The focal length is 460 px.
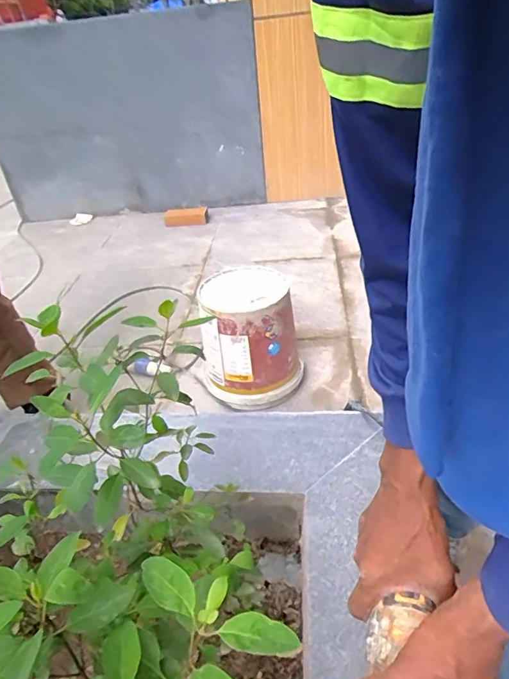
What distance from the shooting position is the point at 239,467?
670 millimetres

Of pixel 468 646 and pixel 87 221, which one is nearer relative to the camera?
pixel 468 646

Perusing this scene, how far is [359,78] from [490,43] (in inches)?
6.12

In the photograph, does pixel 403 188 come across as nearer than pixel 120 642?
No

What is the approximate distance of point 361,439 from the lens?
690mm

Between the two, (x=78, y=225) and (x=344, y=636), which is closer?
(x=344, y=636)

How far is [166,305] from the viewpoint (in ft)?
1.462

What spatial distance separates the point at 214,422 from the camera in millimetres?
736

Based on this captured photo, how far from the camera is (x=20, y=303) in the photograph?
5.936 ft

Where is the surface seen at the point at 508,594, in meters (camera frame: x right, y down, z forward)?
(0.171, 0.172, 0.316)

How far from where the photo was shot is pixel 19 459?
366 millimetres

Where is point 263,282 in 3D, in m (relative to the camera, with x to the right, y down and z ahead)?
(0.023, -0.156, 1.241)

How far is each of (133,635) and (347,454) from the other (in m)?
0.464

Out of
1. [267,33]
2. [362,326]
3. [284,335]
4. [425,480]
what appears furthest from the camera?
[267,33]

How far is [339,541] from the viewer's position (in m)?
0.567

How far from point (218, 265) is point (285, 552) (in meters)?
1.526

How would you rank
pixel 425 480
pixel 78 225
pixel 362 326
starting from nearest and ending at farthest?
pixel 425 480
pixel 362 326
pixel 78 225

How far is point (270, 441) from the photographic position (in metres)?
0.699

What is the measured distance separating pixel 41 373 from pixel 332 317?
95.3 centimetres

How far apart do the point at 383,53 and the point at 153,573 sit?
332 mm

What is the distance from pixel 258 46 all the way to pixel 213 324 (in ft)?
4.896

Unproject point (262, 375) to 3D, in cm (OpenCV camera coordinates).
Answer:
(2.2, 9.6, 125.1)

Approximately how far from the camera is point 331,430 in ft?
2.338
